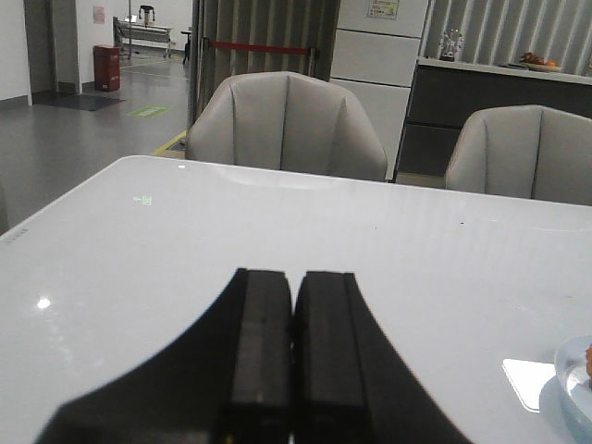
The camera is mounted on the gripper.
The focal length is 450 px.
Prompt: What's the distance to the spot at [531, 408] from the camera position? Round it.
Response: I'd say 14 inches.

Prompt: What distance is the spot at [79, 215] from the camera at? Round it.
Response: Around 24 inches.

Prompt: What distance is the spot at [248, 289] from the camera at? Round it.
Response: Estimated at 4 inches.

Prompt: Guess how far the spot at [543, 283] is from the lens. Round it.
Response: Close to 23 inches.

